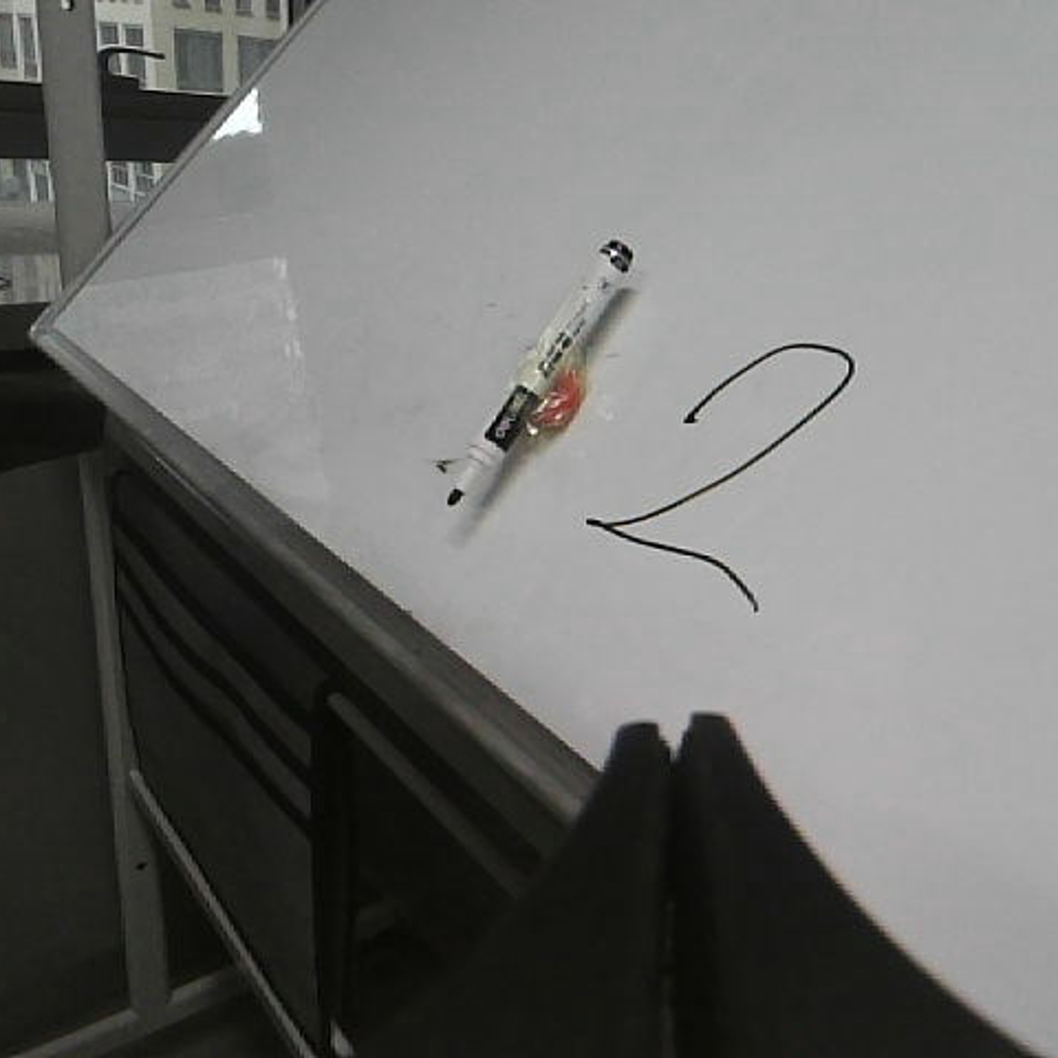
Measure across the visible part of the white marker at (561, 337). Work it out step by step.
Actual size ~ 13.7 cm
Opposite edges: (452, 503), (623, 244)
Size in the image = sqrt((623 - 452)**2 + (503 - 244)**2) = 310 px
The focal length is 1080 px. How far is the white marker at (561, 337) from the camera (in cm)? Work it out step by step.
Distance = focal length * actual size / size in the image = 1080 * 13.7 / 310 = 47.7 cm
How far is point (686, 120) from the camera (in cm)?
54.3
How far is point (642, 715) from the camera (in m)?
0.376
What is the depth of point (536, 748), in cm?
38.8
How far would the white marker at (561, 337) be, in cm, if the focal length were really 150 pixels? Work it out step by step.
Distance = focal length * actual size / size in the image = 150 * 13.7 / 310 = 6.6 cm
